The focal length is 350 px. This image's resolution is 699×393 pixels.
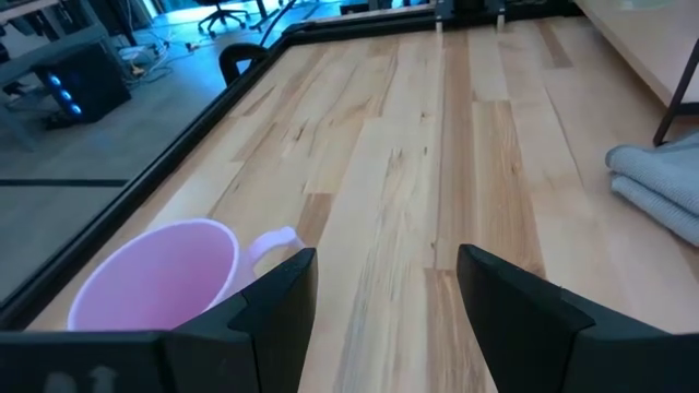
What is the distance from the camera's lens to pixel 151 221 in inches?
14.65

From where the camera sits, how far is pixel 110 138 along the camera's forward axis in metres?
2.55

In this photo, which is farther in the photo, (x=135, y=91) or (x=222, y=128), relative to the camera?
(x=135, y=91)

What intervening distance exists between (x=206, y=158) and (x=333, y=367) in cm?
32.7

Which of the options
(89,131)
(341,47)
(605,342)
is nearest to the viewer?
(605,342)

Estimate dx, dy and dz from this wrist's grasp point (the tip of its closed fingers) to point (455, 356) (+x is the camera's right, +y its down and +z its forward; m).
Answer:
(0.053, 0.077, 0.107)

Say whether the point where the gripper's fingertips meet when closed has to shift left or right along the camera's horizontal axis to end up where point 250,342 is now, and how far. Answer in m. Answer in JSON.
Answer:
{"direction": "left", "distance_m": 0.026}

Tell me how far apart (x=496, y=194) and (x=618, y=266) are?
0.10m

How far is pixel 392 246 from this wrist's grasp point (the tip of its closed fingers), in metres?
0.18

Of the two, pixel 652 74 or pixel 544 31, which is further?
pixel 544 31

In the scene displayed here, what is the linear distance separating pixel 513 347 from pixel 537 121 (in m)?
0.38

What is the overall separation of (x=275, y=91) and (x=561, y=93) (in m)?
0.41

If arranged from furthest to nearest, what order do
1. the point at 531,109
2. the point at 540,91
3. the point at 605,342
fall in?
the point at 540,91 > the point at 531,109 > the point at 605,342

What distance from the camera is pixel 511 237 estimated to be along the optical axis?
0.28m

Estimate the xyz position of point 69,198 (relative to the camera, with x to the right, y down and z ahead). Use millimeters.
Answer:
(-1640, -11, 2022)

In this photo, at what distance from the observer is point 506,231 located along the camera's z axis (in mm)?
281

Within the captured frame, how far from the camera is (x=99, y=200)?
1.94m

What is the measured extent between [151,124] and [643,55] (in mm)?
2895

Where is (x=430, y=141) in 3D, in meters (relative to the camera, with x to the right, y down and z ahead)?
(0.087, -0.066, 0.396)

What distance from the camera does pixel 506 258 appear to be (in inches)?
10.38

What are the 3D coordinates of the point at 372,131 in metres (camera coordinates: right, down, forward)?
(0.024, -0.083, 0.431)

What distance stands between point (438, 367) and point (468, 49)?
0.52 m

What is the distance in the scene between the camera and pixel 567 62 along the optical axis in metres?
0.48

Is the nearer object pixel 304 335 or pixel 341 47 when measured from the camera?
pixel 304 335

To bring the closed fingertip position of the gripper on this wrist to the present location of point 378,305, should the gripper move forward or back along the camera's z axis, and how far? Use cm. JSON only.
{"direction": "forward", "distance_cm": 14.3}

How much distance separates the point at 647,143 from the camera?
0.33 m

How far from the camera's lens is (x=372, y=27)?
704 millimetres
